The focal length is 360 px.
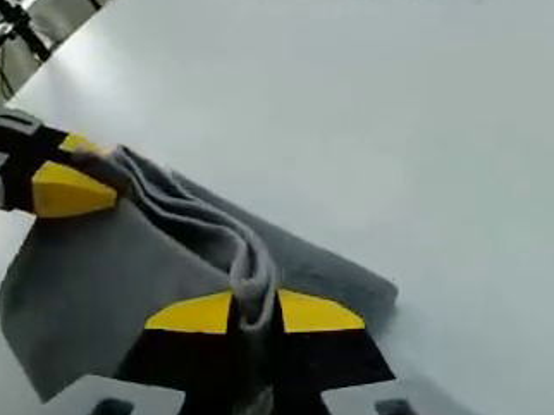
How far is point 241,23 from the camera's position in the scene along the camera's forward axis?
0.375 m

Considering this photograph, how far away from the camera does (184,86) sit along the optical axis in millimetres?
348

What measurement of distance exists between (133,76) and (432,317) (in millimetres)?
412

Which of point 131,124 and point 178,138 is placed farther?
point 131,124

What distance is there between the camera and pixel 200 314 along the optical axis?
98mm

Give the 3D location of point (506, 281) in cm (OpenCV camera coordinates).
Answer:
(11.8, 4.4, 16.0)

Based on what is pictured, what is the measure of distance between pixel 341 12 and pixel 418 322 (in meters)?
0.288

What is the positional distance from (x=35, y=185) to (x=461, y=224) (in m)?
0.233

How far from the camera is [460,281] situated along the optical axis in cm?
17.2

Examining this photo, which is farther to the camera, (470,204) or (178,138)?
(178,138)

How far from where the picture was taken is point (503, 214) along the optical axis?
0.580 feet

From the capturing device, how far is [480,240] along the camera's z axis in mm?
177

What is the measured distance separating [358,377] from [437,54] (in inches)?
10.08

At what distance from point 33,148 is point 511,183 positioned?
0.932 feet

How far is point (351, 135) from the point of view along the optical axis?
0.243 m

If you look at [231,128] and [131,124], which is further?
[131,124]

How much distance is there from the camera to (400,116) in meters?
0.235

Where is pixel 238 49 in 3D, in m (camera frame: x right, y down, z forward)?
(-0.039, -0.162, 0.348)

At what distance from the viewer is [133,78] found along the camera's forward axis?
40.5cm

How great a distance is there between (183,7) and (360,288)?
1.561 feet

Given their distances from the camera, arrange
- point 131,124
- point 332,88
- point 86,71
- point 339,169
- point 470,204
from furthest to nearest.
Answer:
1. point 86,71
2. point 131,124
3. point 332,88
4. point 339,169
5. point 470,204

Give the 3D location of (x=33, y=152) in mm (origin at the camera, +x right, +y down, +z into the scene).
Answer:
(-144, -27, 181)

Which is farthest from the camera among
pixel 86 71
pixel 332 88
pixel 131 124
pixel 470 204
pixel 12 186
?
pixel 86 71
